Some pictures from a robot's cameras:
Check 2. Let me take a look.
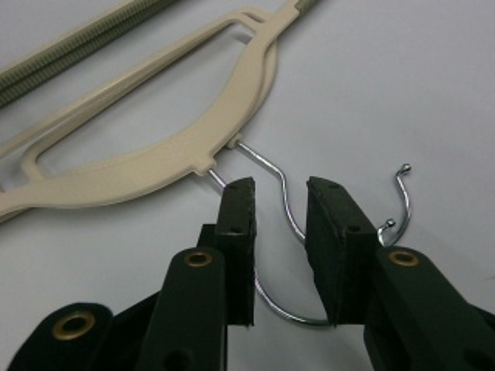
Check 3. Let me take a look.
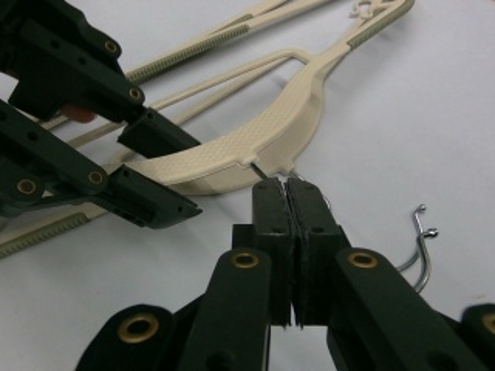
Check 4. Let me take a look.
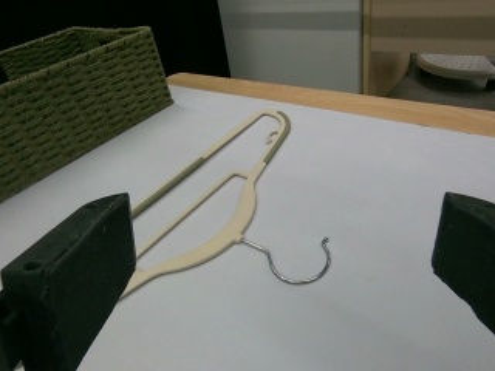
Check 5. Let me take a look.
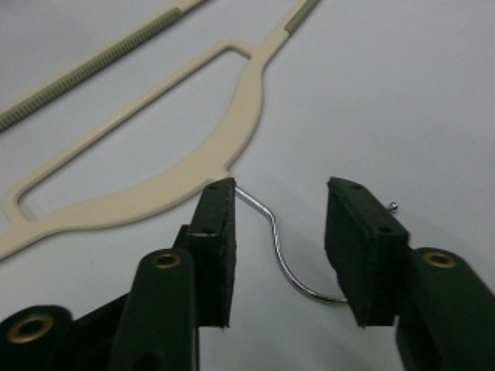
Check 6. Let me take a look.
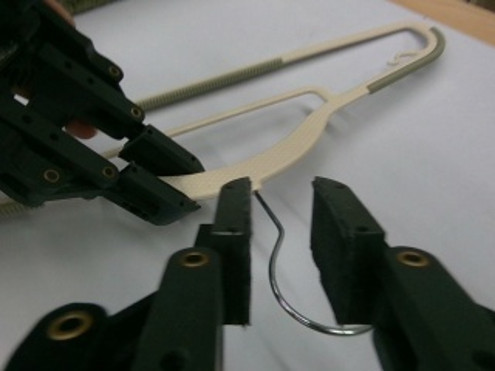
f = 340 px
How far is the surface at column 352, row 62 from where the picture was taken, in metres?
0.26m
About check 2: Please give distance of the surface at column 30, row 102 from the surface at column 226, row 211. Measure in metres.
0.16m
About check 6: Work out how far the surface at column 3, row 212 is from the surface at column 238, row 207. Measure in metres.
0.17m
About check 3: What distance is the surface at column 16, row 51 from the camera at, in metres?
0.13m
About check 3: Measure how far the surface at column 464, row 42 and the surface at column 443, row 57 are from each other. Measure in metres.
0.03m
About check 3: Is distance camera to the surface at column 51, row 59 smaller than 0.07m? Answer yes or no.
no
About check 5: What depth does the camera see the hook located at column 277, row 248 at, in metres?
0.13m
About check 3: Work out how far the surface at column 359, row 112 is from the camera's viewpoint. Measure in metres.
0.21m
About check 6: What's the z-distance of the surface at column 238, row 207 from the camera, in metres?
0.09m
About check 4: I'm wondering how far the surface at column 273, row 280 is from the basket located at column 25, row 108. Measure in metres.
0.36m
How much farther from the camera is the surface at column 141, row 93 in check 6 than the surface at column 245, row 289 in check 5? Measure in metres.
0.13m
